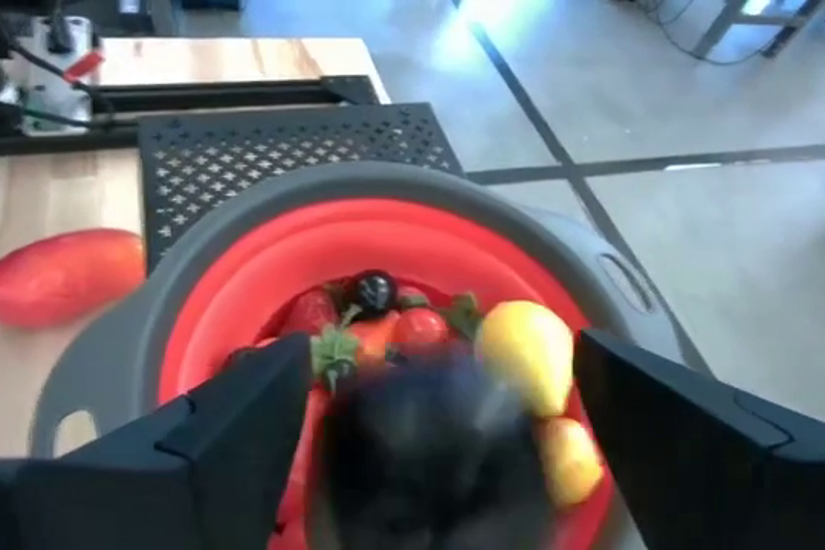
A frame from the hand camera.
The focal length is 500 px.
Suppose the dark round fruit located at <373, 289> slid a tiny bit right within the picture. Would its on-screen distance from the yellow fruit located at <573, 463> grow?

No

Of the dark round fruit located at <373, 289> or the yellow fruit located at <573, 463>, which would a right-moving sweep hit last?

The yellow fruit

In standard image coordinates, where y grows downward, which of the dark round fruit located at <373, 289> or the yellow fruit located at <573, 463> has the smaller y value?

The dark round fruit

